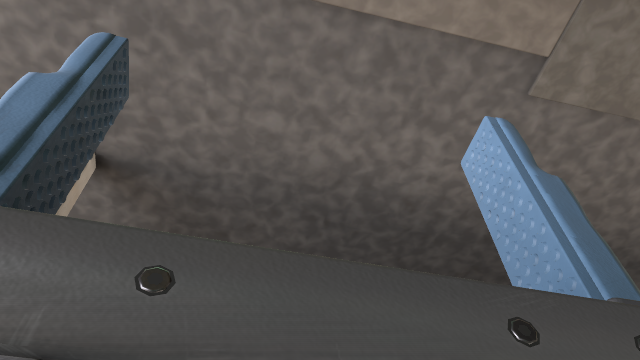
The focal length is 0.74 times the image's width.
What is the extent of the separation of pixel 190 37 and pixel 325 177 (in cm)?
50.6

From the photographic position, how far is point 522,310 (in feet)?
0.23

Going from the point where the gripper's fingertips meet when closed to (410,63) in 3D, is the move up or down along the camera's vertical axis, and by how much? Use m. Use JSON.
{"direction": "up", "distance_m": 0.251}

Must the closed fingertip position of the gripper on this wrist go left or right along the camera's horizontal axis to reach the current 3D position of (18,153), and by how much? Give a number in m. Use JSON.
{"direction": "left", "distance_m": 0.054}

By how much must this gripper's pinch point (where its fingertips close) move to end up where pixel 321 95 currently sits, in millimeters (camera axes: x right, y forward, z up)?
(7, 1012, 184)

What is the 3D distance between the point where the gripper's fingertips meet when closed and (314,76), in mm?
1006

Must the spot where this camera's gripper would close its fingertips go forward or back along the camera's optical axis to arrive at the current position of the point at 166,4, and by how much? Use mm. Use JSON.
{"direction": "forward", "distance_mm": 871}

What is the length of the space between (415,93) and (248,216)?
599mm

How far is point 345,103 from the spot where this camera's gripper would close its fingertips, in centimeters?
104.3

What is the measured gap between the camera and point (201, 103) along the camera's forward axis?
1.17 metres

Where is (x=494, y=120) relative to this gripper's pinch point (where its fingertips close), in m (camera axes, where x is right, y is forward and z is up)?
(0.059, 0.001, -0.004)

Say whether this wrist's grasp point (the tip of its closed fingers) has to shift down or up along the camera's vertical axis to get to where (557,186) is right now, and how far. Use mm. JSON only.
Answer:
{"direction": "down", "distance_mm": 25}

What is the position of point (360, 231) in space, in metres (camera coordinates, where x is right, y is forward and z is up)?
(0.124, 1.450, -0.157)

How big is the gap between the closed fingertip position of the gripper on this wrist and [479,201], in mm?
61

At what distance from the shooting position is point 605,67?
1118mm

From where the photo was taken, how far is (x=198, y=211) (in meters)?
1.39

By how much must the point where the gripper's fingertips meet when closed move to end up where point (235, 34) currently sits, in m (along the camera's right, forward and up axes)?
(-0.187, 0.914, 0.303)

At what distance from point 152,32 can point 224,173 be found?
412mm

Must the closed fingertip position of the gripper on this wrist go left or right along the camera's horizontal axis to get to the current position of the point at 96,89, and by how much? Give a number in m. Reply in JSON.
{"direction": "left", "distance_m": 0.052}

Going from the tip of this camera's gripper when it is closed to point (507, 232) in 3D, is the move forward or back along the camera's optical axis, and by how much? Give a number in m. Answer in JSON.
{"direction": "back", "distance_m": 0.022}
